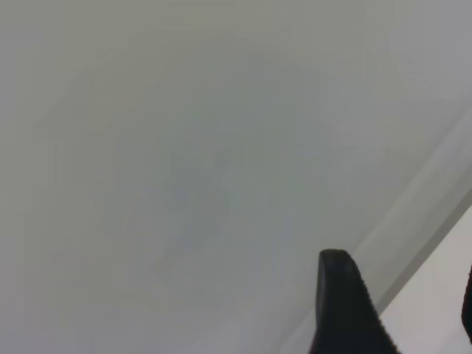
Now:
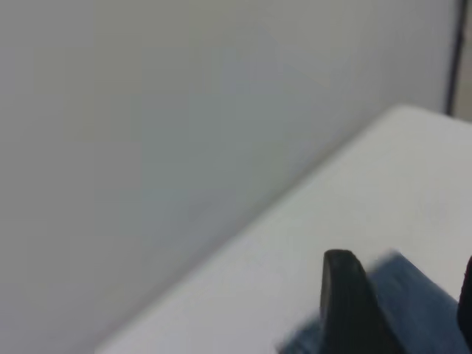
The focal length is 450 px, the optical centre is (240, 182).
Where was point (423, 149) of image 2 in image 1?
out of view
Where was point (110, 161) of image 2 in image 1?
[206, 217]
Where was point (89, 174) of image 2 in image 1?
[180, 243]
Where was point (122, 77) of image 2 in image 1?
[197, 84]
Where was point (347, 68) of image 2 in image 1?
out of view
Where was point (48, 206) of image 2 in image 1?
[130, 302]
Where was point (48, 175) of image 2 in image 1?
[119, 260]
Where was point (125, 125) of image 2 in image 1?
[219, 158]
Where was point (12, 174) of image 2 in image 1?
[63, 274]
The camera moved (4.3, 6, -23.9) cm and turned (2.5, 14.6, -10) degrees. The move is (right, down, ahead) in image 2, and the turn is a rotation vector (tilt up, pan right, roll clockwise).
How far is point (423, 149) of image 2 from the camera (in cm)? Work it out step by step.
Same point in image 1: out of view, so can't triangulate
Depth: about 88.1 cm
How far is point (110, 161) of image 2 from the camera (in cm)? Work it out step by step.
Same point in image 1: (206, 217)
Lens distortion: small
With the camera's turn undone = (206, 217) rotated by (-2.5, -14.6, 10) degrees = (78, 222)
Disparity in y = 222 - 161 = 61 px
Pixels from centre = 222 - 182 = 40 px
Depth = (focal length * move down - pixels from centre * move ahead) / disparity = (450 * 6 - 40 * (-23.9)) / 61 = (2700 - (-956)) / 61 = 3656 / 61 = 59.9 cm
